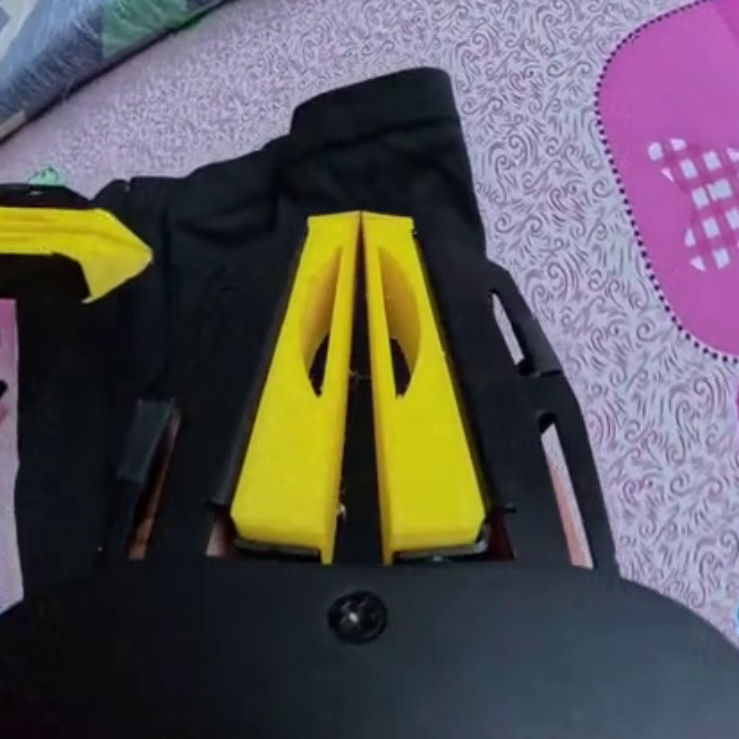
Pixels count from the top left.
**Measured from the camera, is the spot at [269, 99] farther than the spot at [117, 84]?**
nope

**Tell me how far into the scene the spot at [713, 492] sits, measured from the camera. (Unit: cm) Reply in plain English.**
Approximately 16.6 cm.

**distance from camera to the spot at [492, 140] (cm)? Reply in plain English.**
It's 20.1 cm away.

**How far does the spot at [301, 442] lie from the point of view of this shot (cm)? Reply in plain English.**
I'd say 7.4 cm.

**How distant is the spot at [646, 194] from the spot at [269, 99] (cm)? Reply in plain English.**
My estimate is 21.0 cm.

